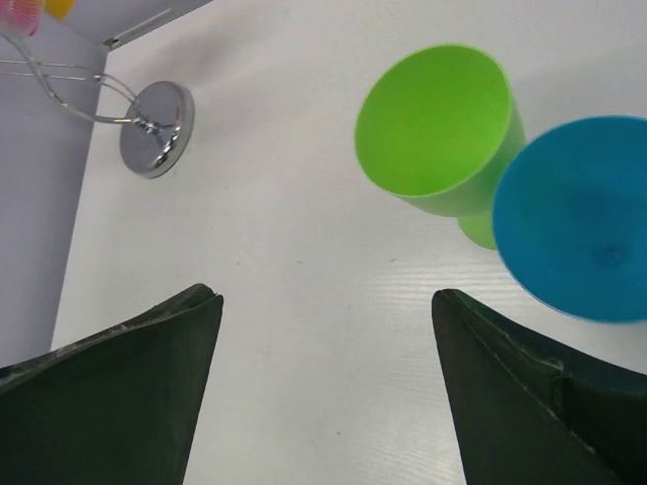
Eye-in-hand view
Not the pixel distance, the real one: how far is the spot at (170, 215) from the spot at (180, 374)?
A: 860 mm B: 525 mm
Answer: B
For this image, determine the depth of the spot at (180, 374).
A: 55 mm B: 111 mm C: 27 mm
Answer: B
Report the point-to-point distance between the spot at (469, 329) and the spot at (559, 389).
A: 42 mm B: 82 mm
Answer: A
Find out if the spot at (170, 215) is farther than 800 mm from the camera
A: No B: Yes
Answer: A
From the camera's point of view, is the spot at (469, 329) more than 50 mm away?
A: No B: Yes
Answer: B
What's the range from the camera to the spot at (208, 59)?
A: 621 mm B: 1082 mm
Answer: A
I'd like the distance from the camera to the spot at (302, 27).
A: 261 mm B: 1046 mm C: 2093 mm D: 523 mm
Answer: D
How far is the spot at (208, 59) away from the spot at (302, 27)?
A: 79 mm B: 771 mm C: 169 mm D: 361 mm
Answer: C
